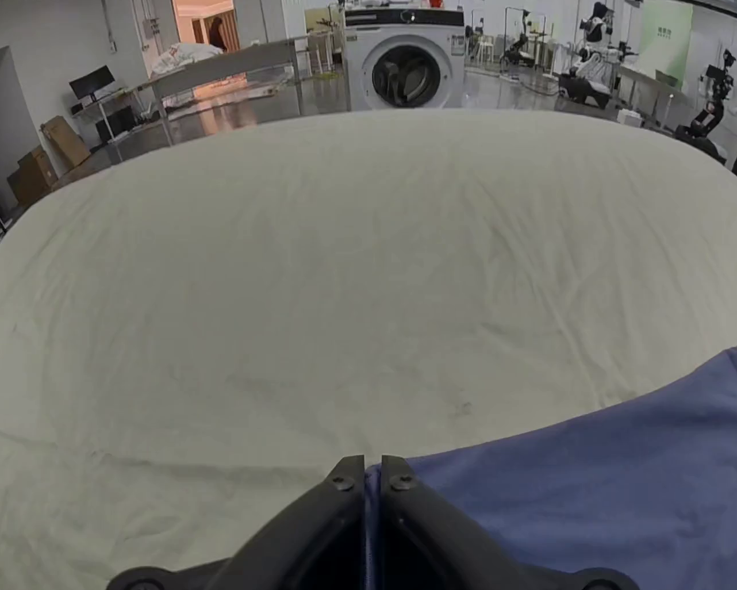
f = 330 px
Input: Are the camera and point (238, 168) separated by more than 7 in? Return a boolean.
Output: true
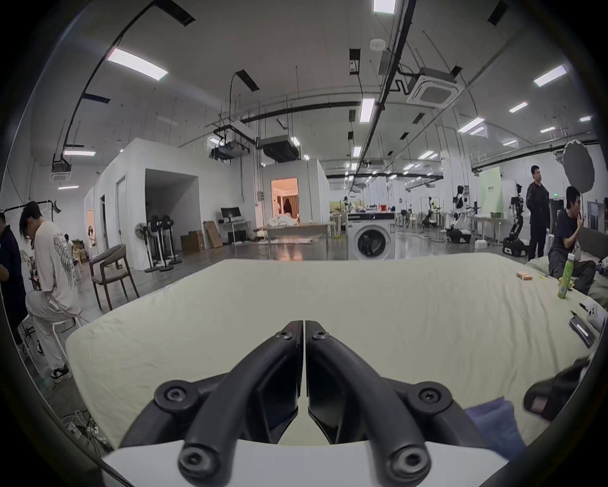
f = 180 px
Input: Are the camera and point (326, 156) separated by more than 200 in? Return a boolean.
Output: true
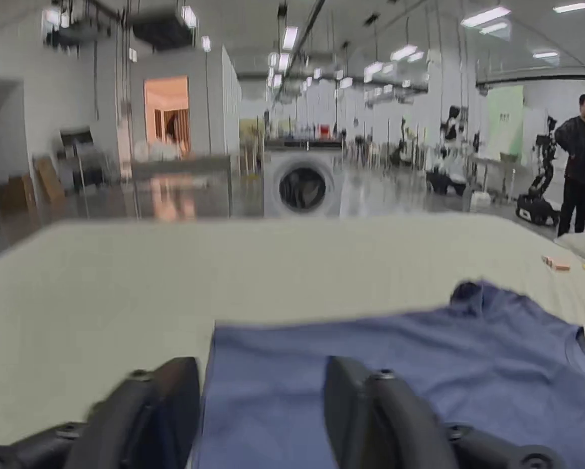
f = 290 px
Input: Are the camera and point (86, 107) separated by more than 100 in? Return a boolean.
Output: true
